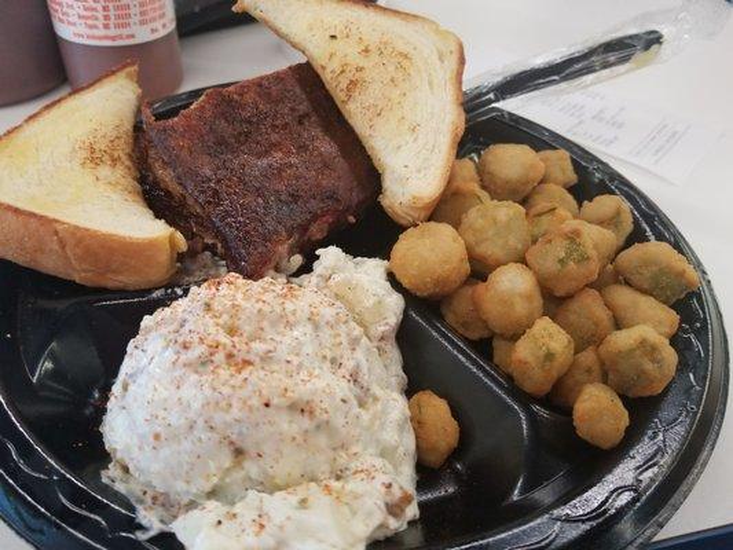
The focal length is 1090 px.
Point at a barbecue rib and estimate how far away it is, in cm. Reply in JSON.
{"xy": [256, 168], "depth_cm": 39.3}
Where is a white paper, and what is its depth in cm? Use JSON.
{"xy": [622, 128], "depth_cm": 54.5}
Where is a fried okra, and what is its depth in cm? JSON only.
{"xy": [658, 271], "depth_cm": 36.8}
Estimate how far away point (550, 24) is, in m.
0.663
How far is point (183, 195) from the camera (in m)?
0.388
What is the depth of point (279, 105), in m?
0.414
